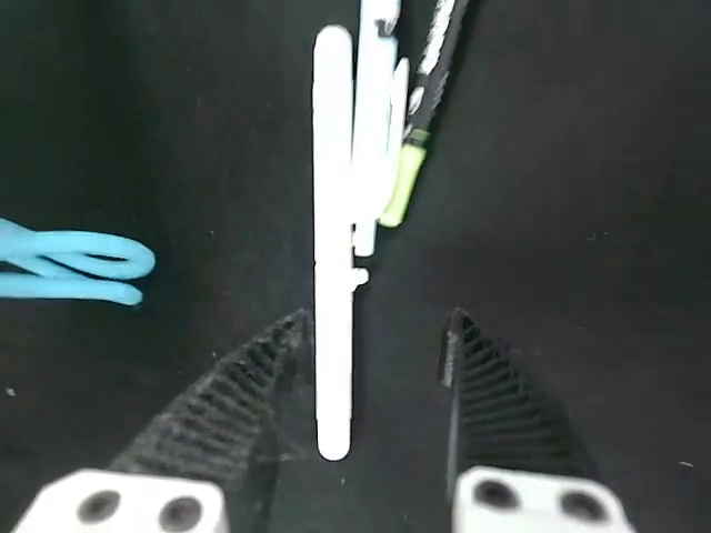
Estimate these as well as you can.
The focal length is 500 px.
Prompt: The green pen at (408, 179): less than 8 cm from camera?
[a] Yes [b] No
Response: b

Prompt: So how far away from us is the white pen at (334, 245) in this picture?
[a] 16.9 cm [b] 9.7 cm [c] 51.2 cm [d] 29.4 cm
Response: a

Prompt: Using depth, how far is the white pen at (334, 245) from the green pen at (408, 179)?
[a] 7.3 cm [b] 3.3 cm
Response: b

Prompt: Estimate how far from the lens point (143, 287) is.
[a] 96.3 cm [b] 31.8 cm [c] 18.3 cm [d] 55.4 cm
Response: c

